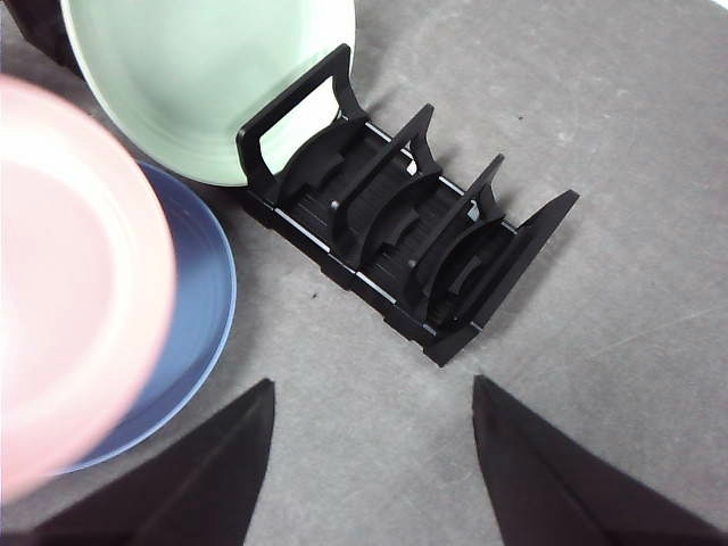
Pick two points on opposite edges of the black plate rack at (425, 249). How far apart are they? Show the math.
Physical span ≈ 18.0 cm
Opposite edges: (268, 104), (513, 283)
Apparent span = √((513 − 268)² + (283 − 104)²) = 303 px
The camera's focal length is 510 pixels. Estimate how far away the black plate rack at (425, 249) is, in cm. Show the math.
Depth = focal length × physical span ÷ apparent span = 510 × 18.0 ÷ 303 = 30.3 cm
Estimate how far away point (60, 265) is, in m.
0.276
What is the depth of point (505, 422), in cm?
9.6
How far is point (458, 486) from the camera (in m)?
0.315
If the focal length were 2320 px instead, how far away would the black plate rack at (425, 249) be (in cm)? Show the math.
Depth = focal length × physical span ÷ apparent span = 2320 × 18.0 ÷ 303 = 137.8 cm
